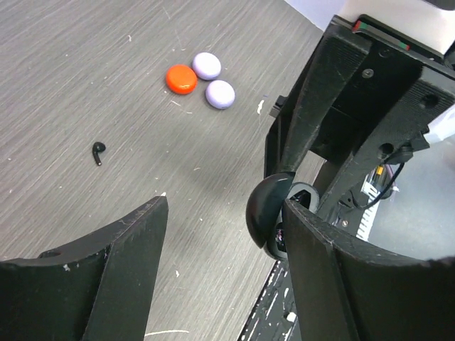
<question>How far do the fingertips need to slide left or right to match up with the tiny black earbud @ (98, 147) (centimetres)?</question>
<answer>left by 17.4</answer>
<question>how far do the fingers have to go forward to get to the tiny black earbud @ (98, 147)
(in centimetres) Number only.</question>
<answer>18.2</answer>
